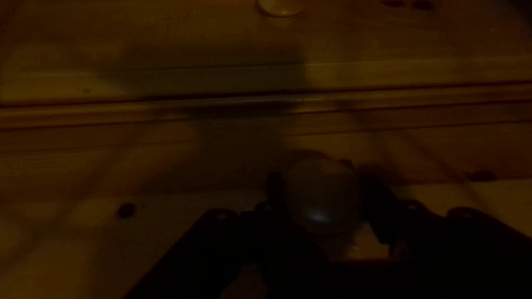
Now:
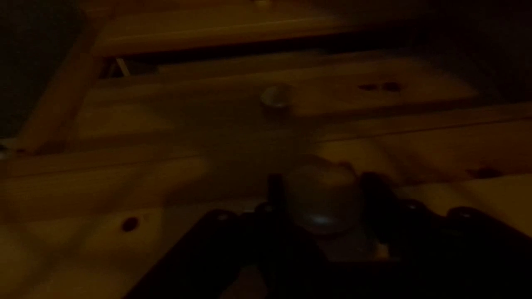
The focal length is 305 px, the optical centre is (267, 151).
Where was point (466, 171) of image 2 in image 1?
moved
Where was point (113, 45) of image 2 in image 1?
out of view
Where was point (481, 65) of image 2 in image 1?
out of view
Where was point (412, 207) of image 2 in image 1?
on the gripper
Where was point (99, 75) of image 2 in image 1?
out of view
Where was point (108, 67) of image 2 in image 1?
out of view
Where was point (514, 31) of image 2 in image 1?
out of view
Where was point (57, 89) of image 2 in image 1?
out of view
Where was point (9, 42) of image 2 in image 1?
out of view
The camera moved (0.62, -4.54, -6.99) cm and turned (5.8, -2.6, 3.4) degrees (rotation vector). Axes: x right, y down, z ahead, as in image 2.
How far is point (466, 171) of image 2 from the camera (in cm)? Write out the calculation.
Match in image 1: it moved, so can't triangulate
Depth: about 19.1 cm
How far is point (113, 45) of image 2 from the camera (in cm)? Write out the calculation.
Match in image 1: out of view, so can't triangulate
Depth: about 44.6 cm
